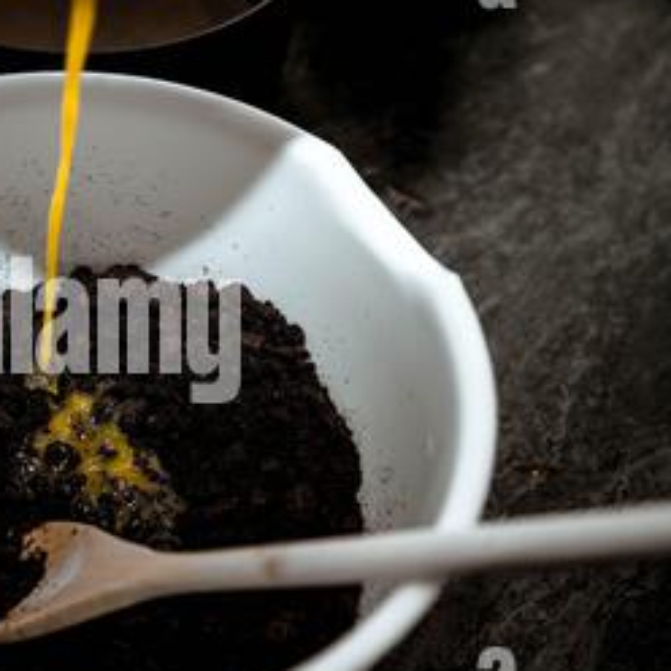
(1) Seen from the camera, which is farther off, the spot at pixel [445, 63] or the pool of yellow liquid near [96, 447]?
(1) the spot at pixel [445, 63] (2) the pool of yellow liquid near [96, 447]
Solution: 1
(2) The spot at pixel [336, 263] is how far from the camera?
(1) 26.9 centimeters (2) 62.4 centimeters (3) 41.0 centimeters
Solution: 2
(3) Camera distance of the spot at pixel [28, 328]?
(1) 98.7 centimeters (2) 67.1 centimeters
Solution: 2
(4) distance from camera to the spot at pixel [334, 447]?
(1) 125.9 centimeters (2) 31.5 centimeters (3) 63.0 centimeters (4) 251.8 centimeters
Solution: 3
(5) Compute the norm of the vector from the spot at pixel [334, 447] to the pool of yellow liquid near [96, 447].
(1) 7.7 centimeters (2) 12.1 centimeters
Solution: 1
